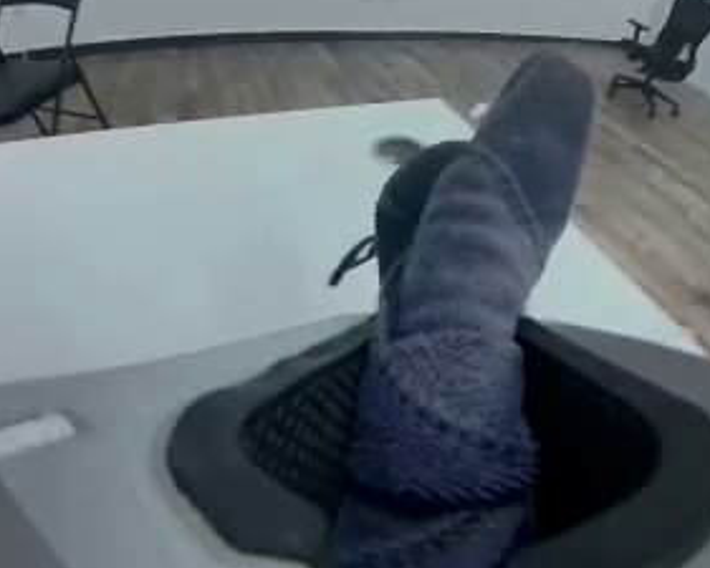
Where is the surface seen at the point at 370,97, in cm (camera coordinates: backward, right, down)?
(-191.1, 5.2, -99.1)

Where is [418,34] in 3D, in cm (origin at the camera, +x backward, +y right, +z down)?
(-248.0, 42.5, -188.9)

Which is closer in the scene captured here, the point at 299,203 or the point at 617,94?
the point at 299,203

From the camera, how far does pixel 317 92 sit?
1.908 m

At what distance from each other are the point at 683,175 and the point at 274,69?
2499 millimetres

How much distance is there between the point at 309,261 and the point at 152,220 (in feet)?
0.426

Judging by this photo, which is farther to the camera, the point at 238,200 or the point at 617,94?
the point at 617,94

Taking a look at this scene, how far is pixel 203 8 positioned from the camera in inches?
77.25

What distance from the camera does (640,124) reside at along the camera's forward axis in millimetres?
1951

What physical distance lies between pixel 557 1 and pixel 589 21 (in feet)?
2.021

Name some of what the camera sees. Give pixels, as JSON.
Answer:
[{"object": "dark blue-grey knitted cloth", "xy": [466, 329]}]

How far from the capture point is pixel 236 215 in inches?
12.20

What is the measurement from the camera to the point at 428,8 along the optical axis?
2.324 m

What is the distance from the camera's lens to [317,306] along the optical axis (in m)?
0.266

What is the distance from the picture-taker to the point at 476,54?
8.081 feet

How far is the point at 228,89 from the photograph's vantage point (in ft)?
6.093

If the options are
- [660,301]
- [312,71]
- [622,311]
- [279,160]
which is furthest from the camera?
[312,71]

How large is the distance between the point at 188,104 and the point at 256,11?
92.1 cm
